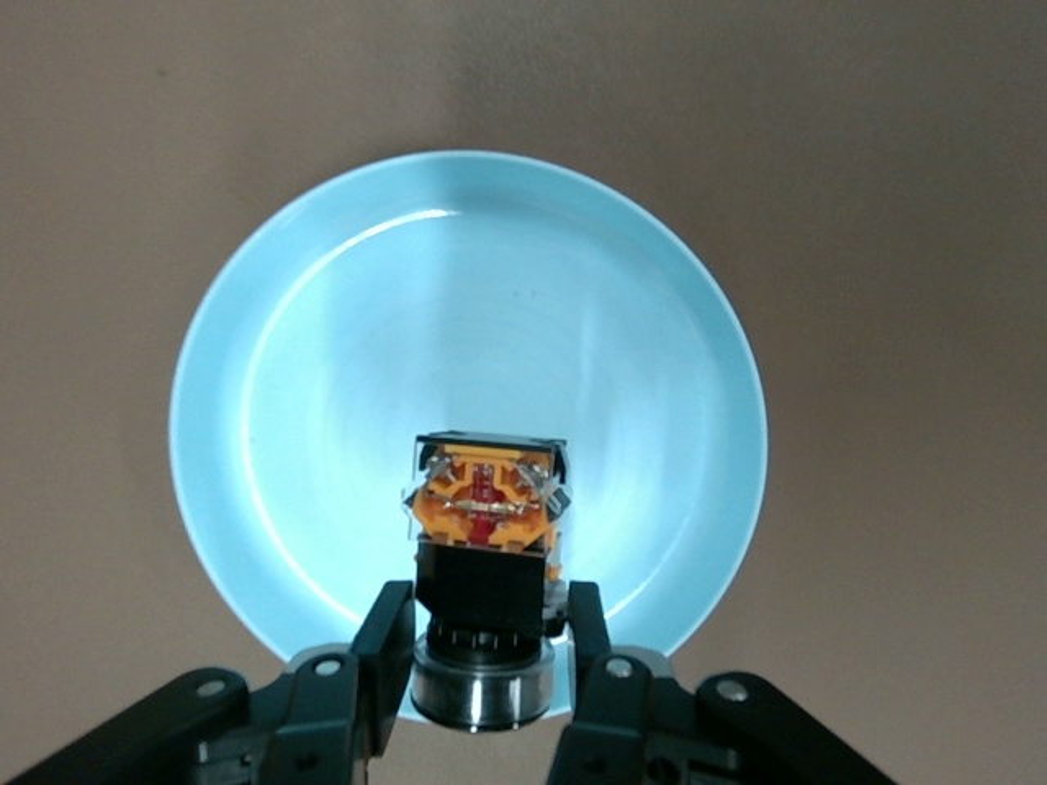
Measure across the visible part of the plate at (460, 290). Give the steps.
True size ≈ 18.2 cm
Edge pixels: (171, 409), (762, 398)
Apparent size = sqrt((762 - 171)^2 + (409 - 398)^2) = 591 px
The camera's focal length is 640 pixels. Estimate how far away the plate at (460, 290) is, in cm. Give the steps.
Distance = focal length * true size / apparent size = 640 * 18.2 / 591 = 19.7 cm
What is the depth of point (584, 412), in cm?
20.9
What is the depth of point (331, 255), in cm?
19.5
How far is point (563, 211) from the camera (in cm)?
19.0
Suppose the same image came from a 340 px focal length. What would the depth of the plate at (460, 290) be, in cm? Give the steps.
Distance = focal length * true size / apparent size = 340 * 18.2 / 591 = 10.5 cm
